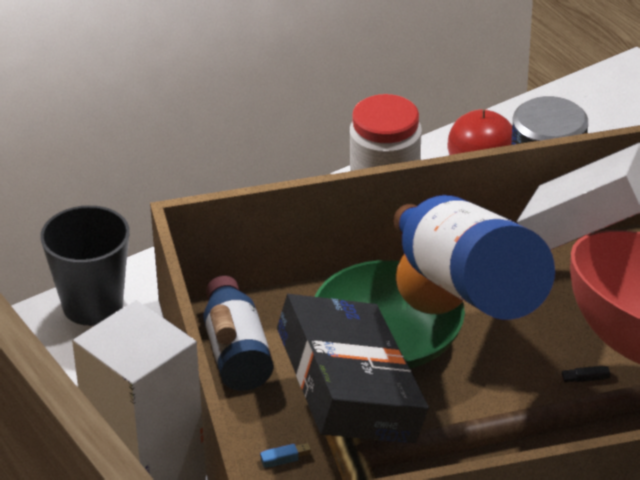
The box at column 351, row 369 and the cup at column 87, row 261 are twenty-nine centimetres apart.
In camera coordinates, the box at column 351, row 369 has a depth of one hundred seventy-six centimetres.
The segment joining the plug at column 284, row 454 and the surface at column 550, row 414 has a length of twenty-four centimetres.
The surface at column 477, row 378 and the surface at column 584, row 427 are eleven centimetres apart.
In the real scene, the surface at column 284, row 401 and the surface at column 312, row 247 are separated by eighteen centimetres, point to point.
